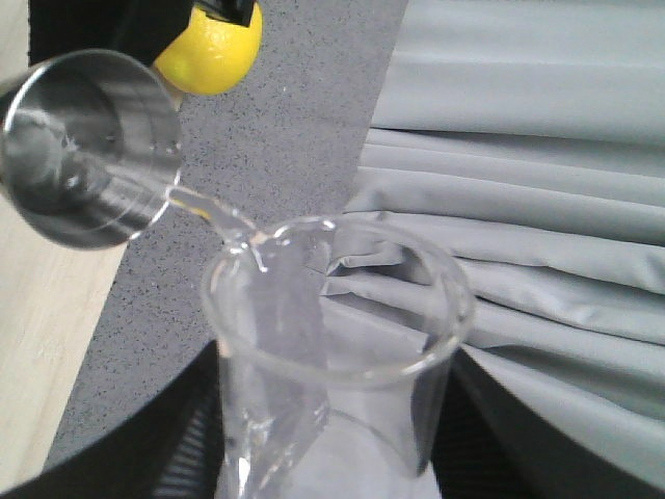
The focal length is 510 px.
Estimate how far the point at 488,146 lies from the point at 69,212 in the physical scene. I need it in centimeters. about 56.2 cm
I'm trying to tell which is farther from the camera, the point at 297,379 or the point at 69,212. the point at 69,212
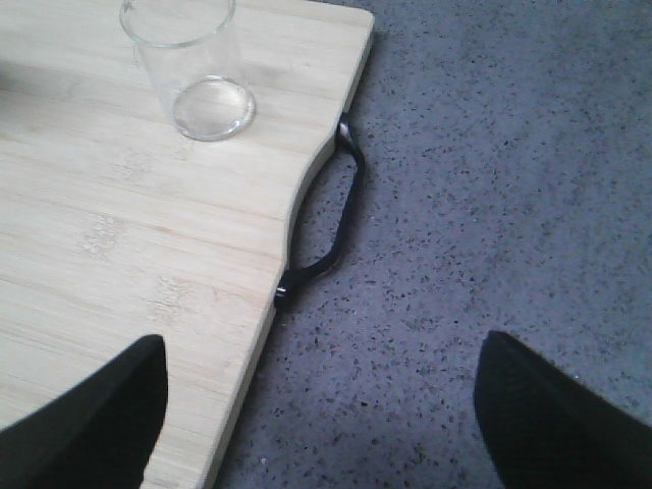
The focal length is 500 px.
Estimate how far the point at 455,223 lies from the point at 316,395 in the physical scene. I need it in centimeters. about 10.7 cm
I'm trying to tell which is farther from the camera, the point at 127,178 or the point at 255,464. the point at 127,178
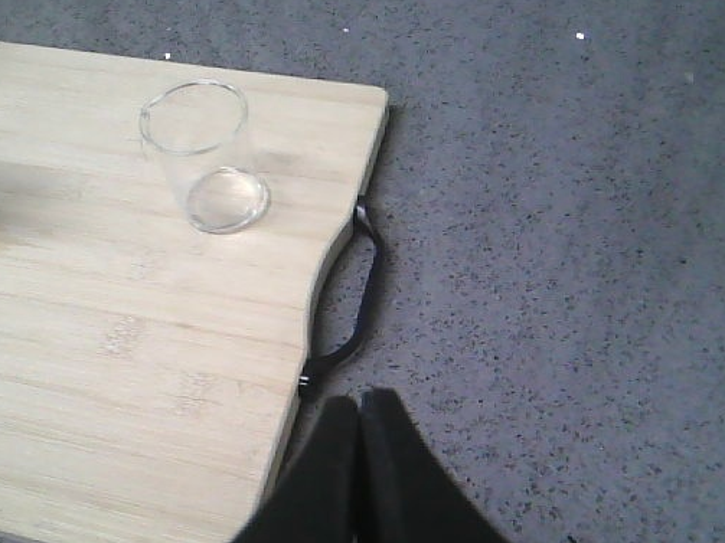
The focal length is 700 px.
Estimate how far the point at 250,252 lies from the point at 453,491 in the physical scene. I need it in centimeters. about 27.1 cm
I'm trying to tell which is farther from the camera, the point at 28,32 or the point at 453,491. the point at 28,32
